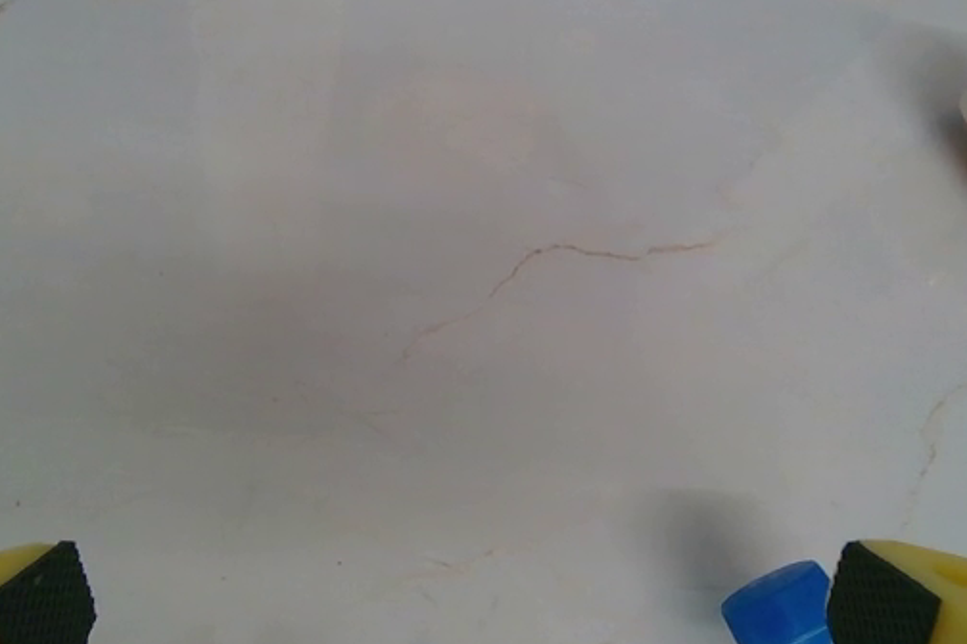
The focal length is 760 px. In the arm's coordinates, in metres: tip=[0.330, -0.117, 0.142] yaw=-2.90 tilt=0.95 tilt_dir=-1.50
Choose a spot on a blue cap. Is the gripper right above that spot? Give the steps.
Blue cap: at (776, 616)
Spot straight below the gripper: (348, 638)
Gap right in the picture ≈ 0.104 m
Gap up in the picture ≈ 0.004 m
Picture right, in the arm's axes = (cos(yaw), sin(yaw)) = (cos(-2.90), sin(-2.90)) = (-0.971, -0.239)
Picture up, in the arm's axes = (-sin(yaw), cos(yaw)) = (0.239, -0.971)
Move = gap right · picture right + gap up · picture up = 0.104 · (-0.971, -0.239) + 0.004 · (0.239, -0.971) = (-0.100, -0.029) m
Target = tip + move = (0.330, -0.117) + (-0.100, -0.029) = (0.230, -0.146) m
Distance to move = √((-0.100)² + (-0.029)²) = 0.104 m
Lined up (within 0.02 m)? 0.104 ≥ 0.02, so no
